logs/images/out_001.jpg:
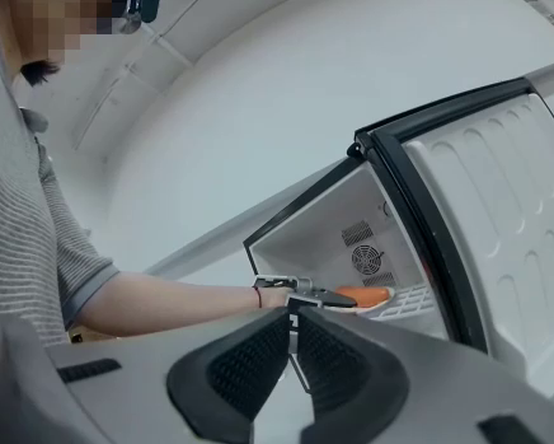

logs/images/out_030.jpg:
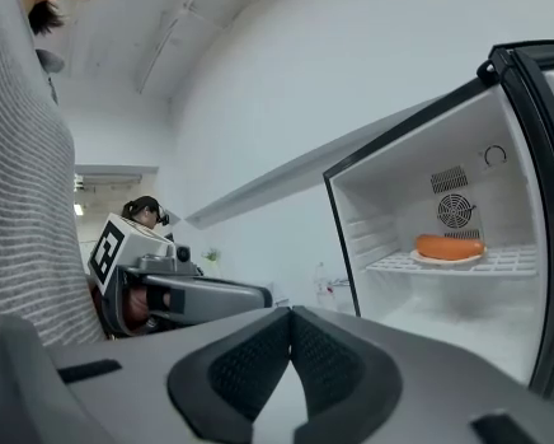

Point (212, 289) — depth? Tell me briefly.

Point (212, 289) lies at roughly 13.9 centimetres from the camera.

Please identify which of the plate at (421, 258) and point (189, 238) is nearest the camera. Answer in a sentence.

Of the plate at (421, 258) and point (189, 238), the shallower in depth is the plate at (421, 258).

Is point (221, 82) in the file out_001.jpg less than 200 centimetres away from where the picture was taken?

Yes.

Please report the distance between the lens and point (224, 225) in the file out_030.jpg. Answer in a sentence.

From the lens, point (224, 225) in the file out_030.jpg is about 179.4 centimetres away.

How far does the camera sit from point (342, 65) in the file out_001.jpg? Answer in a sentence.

From the lens, point (342, 65) in the file out_001.jpg is about 90.1 centimetres away.

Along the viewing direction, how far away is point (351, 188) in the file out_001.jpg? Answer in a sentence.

From the lens, point (351, 188) in the file out_001.jpg is about 32.1 centimetres away.

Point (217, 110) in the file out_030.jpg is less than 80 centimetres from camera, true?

No.

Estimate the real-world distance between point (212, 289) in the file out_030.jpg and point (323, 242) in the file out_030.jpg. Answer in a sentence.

Point (212, 289) in the file out_030.jpg and point (323, 242) in the file out_030.jpg are 105.5 centimetres apart.

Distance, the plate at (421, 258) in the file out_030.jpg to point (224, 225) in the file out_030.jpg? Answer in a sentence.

The straight-line distance between the plate at (421, 258) in the file out_030.jpg and point (224, 225) in the file out_030.jpg is 165.8 centimetres.

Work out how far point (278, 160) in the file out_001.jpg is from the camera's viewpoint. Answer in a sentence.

The camera sees point (278, 160) in the file out_001.jpg at a depth of 100.8 centimetres.

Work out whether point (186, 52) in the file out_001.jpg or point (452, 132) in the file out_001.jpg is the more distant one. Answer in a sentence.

Out of point (186, 52) in the file out_001.jpg and point (452, 132) in the file out_001.jpg, the one further from the camera is point (186, 52) in the file out_001.jpg.

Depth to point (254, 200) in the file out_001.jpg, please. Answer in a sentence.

The camera is separated from point (254, 200) in the file out_001.jpg by 104.6 centimetres.

